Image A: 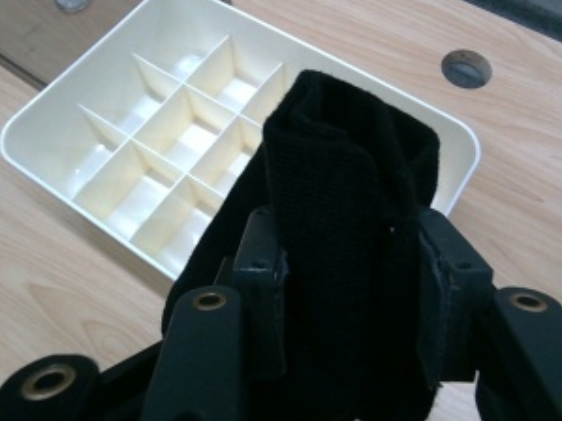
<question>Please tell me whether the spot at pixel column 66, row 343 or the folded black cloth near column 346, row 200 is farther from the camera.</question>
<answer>the spot at pixel column 66, row 343</answer>
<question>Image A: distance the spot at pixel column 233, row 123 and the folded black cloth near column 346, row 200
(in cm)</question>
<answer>roughly 26.2 cm</answer>
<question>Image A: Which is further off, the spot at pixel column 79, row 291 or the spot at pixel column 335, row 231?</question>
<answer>the spot at pixel column 79, row 291</answer>
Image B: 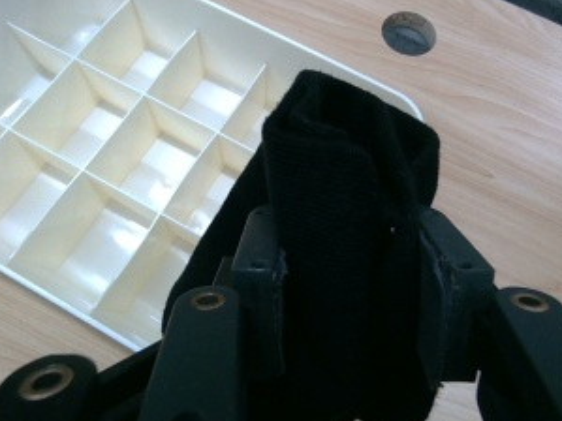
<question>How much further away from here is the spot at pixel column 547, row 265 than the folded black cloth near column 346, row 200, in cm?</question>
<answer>roughly 21.1 cm</answer>
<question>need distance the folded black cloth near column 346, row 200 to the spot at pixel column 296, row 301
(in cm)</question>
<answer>roughly 2.4 cm</answer>
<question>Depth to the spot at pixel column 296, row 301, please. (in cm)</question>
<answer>roughly 8.4 cm</answer>
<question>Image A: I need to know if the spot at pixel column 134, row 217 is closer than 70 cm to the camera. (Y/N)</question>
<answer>Y</answer>
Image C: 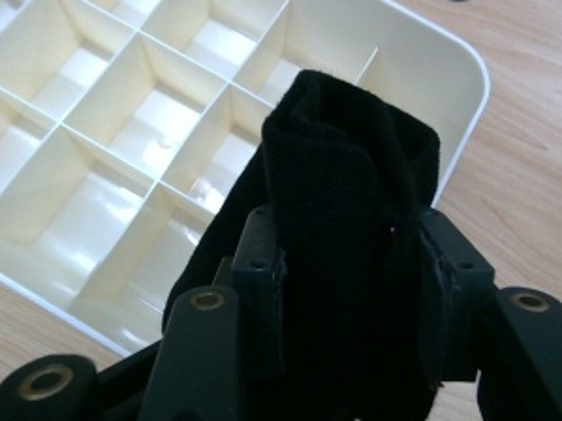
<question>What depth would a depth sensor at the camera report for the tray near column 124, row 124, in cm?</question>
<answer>roughly 25.6 cm</answer>
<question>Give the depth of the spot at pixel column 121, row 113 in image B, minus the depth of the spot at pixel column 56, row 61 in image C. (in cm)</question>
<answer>6.1 cm</answer>
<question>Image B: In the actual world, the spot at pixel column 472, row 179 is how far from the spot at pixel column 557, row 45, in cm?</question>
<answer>roughly 16.9 cm</answer>
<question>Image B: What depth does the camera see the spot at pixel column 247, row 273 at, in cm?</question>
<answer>roughly 7.3 cm</answer>
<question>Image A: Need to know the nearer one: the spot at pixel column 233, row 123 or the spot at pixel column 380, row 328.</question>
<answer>the spot at pixel column 380, row 328</answer>
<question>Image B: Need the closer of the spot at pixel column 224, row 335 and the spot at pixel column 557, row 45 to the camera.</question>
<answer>the spot at pixel column 224, row 335</answer>
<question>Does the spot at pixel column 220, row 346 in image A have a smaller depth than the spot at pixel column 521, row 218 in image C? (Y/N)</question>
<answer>Y</answer>
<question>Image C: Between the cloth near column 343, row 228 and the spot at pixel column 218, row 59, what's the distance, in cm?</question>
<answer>roughly 22.4 cm</answer>
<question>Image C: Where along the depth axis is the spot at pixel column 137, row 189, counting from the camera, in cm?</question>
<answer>roughly 24.5 cm</answer>
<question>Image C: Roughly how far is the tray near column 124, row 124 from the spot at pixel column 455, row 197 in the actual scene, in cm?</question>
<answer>roughly 21.1 cm</answer>
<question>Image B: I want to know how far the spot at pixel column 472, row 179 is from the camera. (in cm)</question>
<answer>roughly 30.9 cm</answer>
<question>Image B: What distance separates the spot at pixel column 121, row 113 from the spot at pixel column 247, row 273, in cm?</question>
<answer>roughly 28.7 cm</answer>
